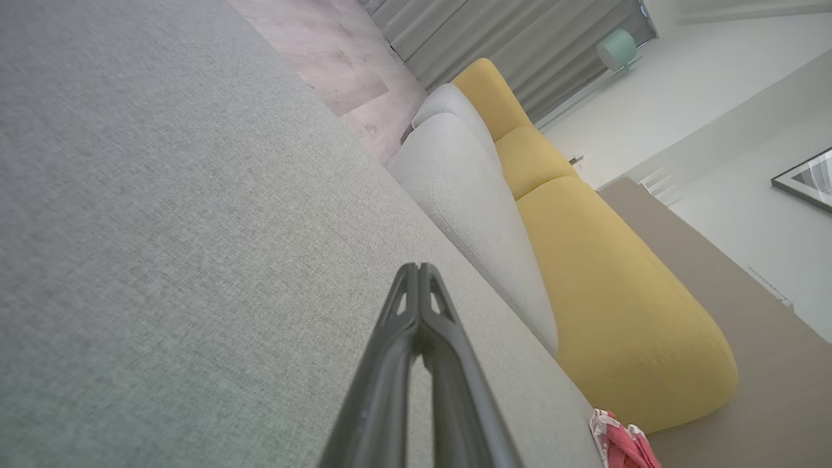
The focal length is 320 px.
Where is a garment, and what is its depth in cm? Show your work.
Position in the image: (621, 445)
Edges: (600, 449), (642, 432)
Apparent size = √((642 - 600)² + (449 - 432)²) = 45 px
True size ≈ 6.6 cm
Distance from the camera = focal length × true size / apparent size = 320 × 6.6 / 45 = 46.9 cm
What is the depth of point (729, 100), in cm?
158.5
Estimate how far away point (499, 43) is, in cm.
302.1
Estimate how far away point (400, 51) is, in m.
3.110
